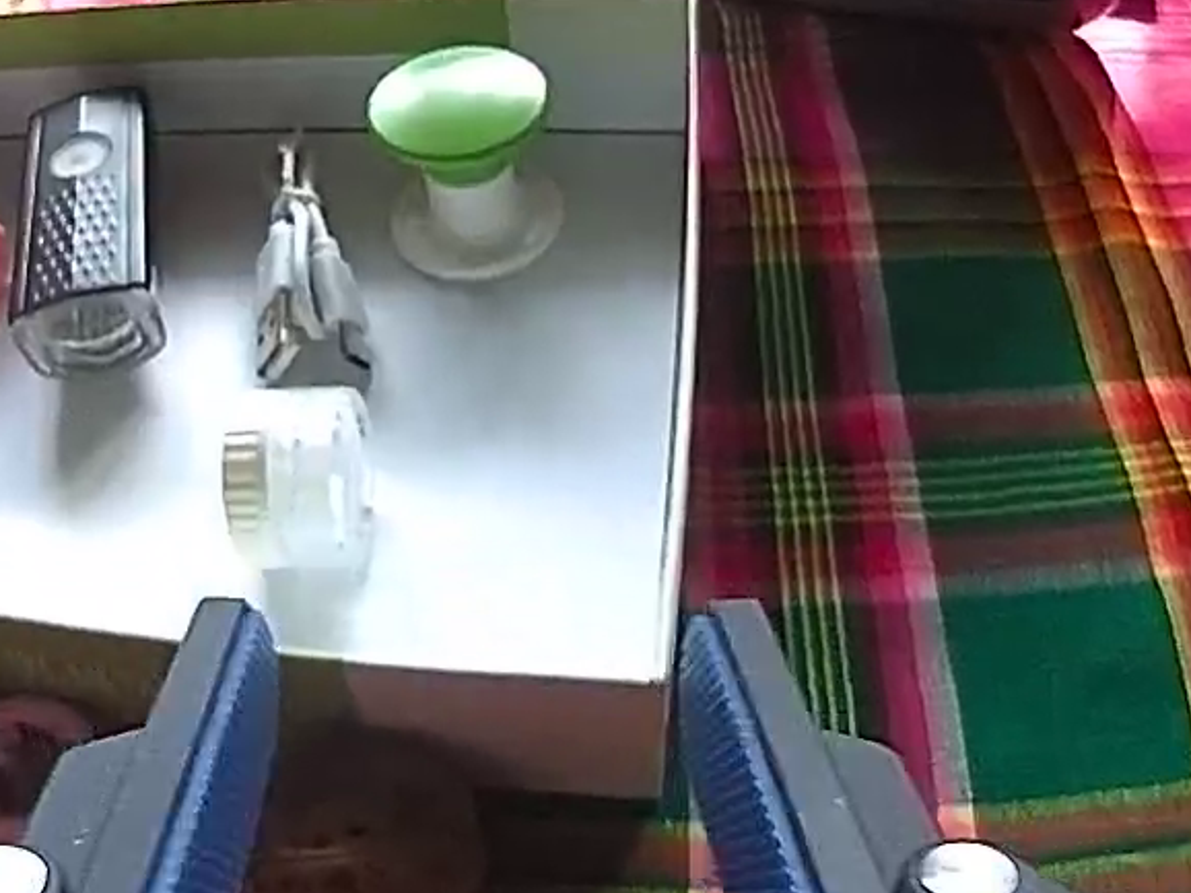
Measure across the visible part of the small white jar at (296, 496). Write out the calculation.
Real span ≈ 2.7 cm
Opposite edges: (296, 388), (296, 574)
Apparent span = 574 − 388 = 186 px
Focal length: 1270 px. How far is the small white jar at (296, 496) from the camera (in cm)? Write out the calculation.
Depth = focal length × real span / apparent span = 1270 × 2.7 / 186 = 18.4 cm
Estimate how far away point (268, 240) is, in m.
0.230
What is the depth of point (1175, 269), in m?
0.218
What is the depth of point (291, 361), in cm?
22.2
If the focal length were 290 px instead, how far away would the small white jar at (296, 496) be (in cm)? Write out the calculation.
Depth = focal length × real span / apparent span = 290 × 2.7 / 186 = 4.2 cm
